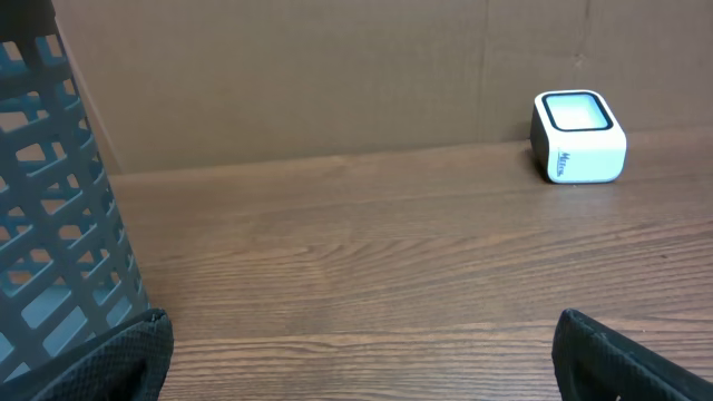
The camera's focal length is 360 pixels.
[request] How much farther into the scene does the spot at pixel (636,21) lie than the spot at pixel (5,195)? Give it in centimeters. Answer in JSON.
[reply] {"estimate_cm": 34}
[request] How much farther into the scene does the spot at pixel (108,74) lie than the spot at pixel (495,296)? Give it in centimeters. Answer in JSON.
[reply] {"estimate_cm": 27}
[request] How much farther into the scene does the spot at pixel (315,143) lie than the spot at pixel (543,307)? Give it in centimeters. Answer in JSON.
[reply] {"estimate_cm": 33}
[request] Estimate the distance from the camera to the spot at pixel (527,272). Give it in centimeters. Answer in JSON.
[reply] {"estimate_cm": 34}
